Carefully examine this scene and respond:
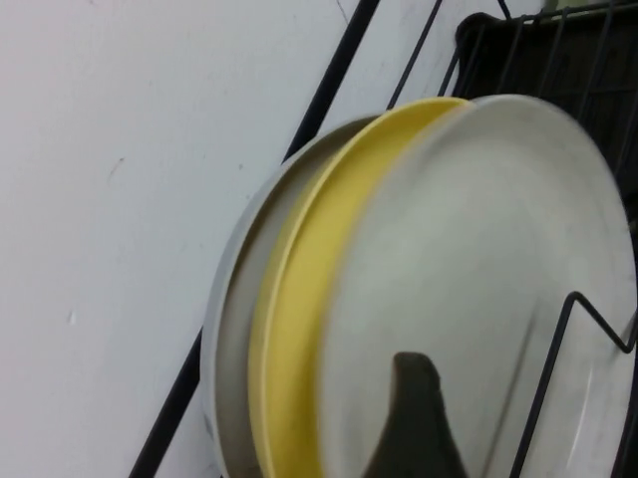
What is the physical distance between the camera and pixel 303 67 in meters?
0.318

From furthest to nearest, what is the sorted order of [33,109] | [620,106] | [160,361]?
[620,106]
[160,361]
[33,109]

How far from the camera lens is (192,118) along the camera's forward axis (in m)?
0.274

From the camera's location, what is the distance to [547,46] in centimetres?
42.0

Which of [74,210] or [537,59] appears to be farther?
[537,59]

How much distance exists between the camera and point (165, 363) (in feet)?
0.909

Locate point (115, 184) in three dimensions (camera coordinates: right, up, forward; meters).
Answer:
(-0.083, 0.026, 0.250)

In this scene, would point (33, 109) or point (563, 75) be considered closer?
point (33, 109)

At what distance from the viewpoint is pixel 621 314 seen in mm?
302

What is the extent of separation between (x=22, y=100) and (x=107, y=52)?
0.131 ft

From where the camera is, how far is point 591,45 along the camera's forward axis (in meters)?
0.399

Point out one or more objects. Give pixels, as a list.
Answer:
- plate [478,300]

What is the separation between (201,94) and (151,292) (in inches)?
3.65

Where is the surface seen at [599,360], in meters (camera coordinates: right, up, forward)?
(0.140, -0.056, 0.299)

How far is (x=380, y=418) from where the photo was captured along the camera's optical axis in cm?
21.2

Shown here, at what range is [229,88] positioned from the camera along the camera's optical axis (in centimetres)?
28.6

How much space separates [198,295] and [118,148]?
78 mm

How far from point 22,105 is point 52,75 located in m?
0.017
